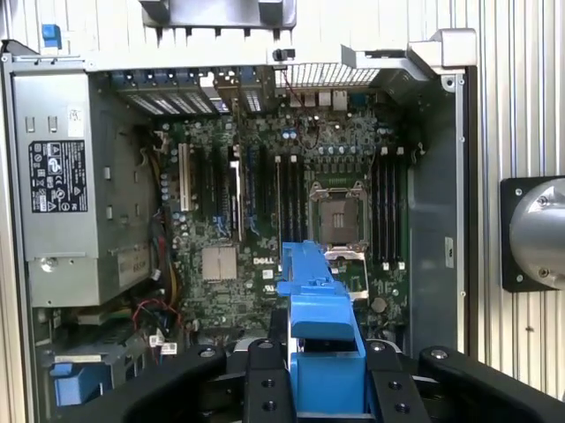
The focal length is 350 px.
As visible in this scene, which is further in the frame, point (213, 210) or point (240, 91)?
point (213, 210)

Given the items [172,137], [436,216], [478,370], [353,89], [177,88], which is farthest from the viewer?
[172,137]

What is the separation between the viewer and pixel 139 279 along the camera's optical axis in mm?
407

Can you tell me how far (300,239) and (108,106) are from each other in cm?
26.6

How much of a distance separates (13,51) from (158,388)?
35.0cm

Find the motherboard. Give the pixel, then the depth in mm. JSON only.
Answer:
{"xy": [266, 221], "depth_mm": 460}

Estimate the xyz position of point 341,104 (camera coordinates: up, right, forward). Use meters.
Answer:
(0.137, 0.073, 0.428)

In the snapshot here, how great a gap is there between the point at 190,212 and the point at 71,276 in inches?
6.74

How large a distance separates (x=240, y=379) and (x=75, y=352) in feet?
1.003

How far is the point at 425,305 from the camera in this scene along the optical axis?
418mm

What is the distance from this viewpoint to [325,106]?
0.445 metres

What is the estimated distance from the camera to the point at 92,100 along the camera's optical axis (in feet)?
1.020

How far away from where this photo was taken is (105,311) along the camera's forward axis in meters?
0.393

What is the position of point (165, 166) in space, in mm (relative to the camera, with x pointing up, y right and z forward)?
(66, -151, 454)

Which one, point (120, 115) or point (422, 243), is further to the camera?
point (422, 243)

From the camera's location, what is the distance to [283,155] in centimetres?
45.4

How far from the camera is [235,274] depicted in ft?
1.513

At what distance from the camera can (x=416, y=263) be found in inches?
17.51
